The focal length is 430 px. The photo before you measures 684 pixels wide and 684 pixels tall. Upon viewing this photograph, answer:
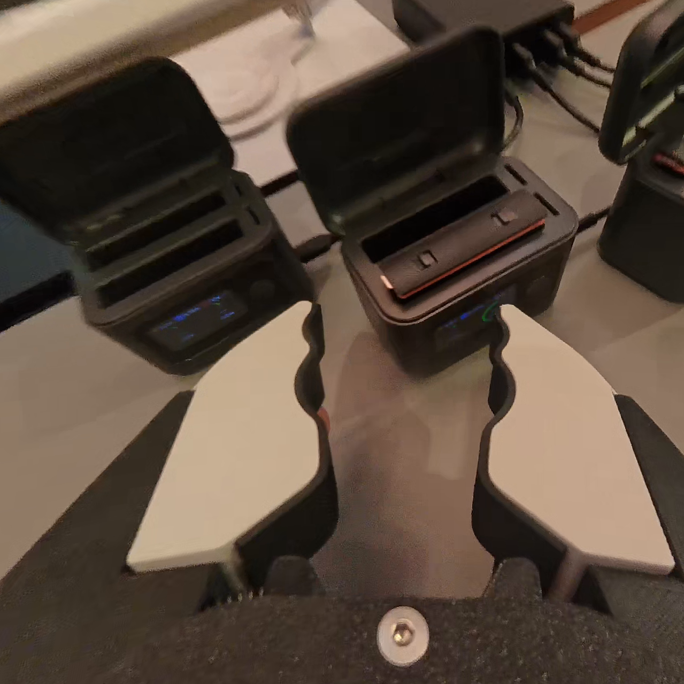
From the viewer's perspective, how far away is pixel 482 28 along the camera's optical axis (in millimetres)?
118

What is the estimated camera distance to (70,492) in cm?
19.5

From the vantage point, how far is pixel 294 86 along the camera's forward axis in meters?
0.275

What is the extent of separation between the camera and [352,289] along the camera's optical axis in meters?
0.205

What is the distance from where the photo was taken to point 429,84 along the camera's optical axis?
0.126 meters

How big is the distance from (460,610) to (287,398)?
5.2 cm

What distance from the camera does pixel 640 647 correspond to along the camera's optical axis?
4.4 centimetres

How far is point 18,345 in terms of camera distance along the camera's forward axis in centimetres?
24.1

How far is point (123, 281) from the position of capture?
0.569 feet

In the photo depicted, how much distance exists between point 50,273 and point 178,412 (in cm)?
21.1

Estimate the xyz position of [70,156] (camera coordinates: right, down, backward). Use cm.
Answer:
(-9.1, -6.5, -16.7)

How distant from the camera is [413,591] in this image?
14.2cm

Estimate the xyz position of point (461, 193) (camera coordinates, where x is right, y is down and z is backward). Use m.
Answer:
(0.044, -0.052, -0.147)

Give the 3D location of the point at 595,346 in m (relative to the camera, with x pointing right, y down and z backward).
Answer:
(0.104, 0.002, -0.159)

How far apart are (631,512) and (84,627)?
3.01 inches
